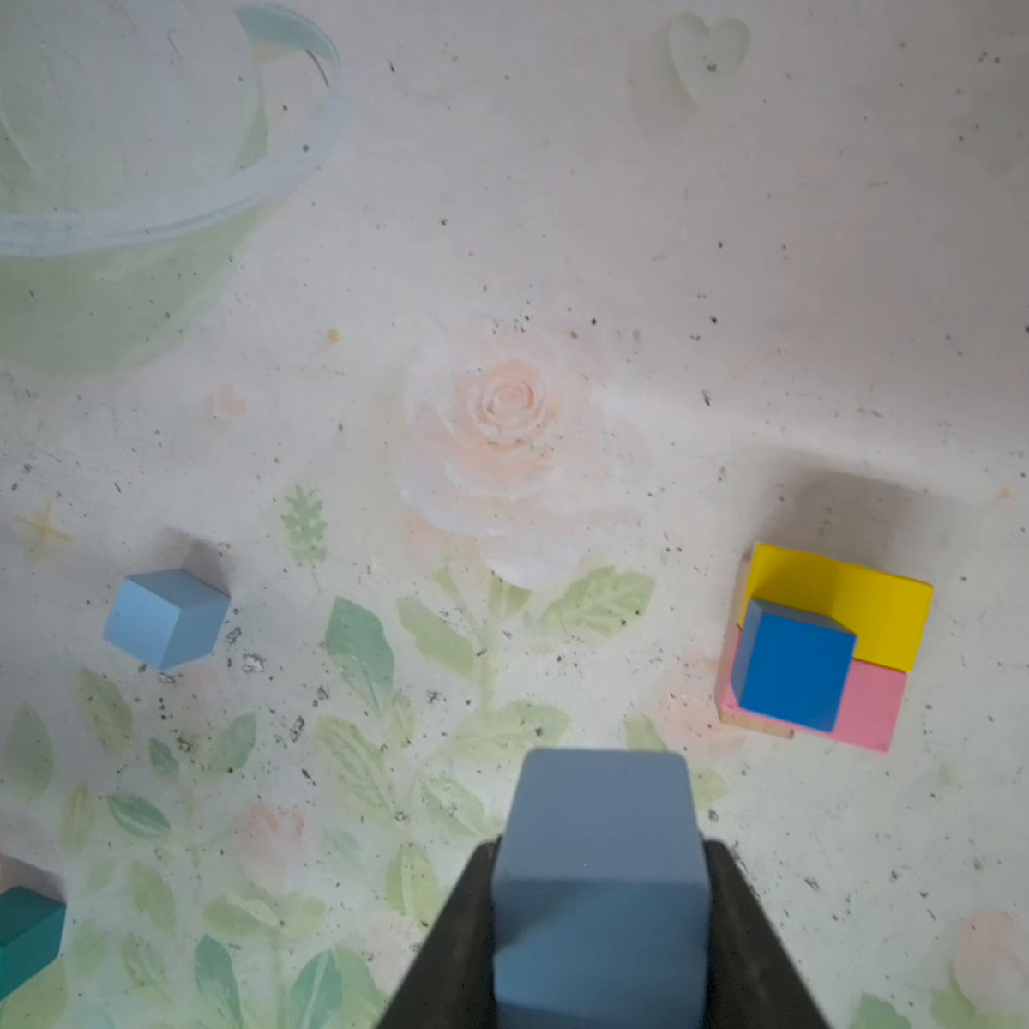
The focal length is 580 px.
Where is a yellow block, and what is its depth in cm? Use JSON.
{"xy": [875, 602], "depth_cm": 20.1}
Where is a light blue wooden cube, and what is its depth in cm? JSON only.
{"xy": [601, 894], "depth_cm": 7.8}
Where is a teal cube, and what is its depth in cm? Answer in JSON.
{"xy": [7, 937], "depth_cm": 27.8}
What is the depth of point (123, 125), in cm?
27.0
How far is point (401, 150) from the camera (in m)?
0.256
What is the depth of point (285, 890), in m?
0.286
